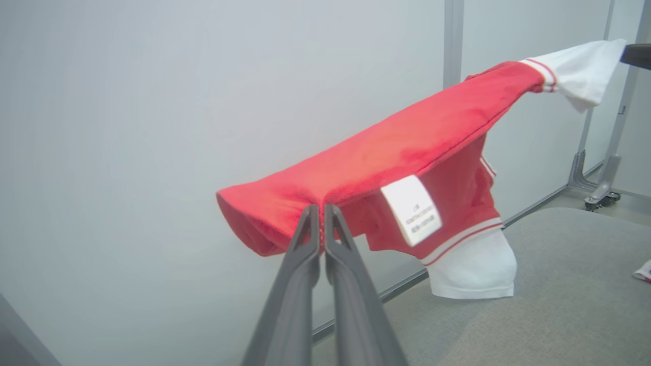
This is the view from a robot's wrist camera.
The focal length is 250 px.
What distance separates pixel x=215, y=142 from pixel x=129, y=25? Use m. Round it. Number only.

0.18

Let me know the depth of pixel x=215, y=142. Use m. Round it. Number only.

0.40

How far is pixel x=136, y=305 to pixel x=77, y=80? Use m. Round it. Number only.

0.36

pixel x=142, y=350 vs pixel x=68, y=242, which is further away

pixel x=142, y=350

checking depth order, pixel x=136, y=305 or pixel x=129, y=25 nearer the camera?

pixel x=129, y=25

How far away does pixel x=158, y=323 sit from the point where this was shot? Use m. Round it. Number only.

0.45

Estimate the camera's range to pixel x=77, y=80. Use m. Round it. Number only.

0.30

